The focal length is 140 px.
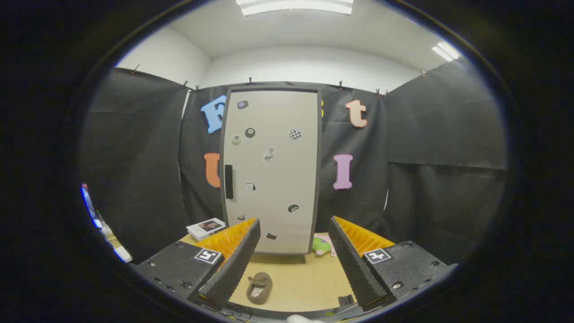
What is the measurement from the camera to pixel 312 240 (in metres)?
0.57

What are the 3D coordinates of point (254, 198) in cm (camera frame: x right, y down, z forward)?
(-14.5, 16.3, 55.1)

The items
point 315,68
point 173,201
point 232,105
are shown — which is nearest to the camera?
point 232,105

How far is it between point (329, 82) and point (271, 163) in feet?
3.71

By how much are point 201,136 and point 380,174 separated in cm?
159.0

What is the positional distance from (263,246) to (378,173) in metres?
1.06

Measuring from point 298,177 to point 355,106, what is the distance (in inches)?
38.69

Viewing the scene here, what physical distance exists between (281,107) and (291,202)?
1.427 feet

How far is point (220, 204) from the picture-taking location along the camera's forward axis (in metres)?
1.03

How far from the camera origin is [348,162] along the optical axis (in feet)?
3.55

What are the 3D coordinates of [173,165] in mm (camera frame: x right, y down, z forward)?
(-1018, 27, 931)

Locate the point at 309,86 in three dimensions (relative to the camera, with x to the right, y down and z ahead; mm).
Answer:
(162, -776, 1098)

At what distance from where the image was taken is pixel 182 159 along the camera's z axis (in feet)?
3.34

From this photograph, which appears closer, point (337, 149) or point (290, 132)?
point (290, 132)

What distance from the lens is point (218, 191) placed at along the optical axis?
1.04 metres

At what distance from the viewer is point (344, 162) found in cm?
108.4

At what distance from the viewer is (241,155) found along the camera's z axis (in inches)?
21.25

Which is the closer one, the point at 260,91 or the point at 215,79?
the point at 260,91

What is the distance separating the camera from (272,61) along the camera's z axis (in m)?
1.16

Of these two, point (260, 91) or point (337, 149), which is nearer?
point (260, 91)

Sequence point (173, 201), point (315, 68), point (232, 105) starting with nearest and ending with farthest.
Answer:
point (232, 105), point (173, 201), point (315, 68)

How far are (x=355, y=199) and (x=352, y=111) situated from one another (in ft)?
2.79

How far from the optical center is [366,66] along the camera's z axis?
110.4 cm
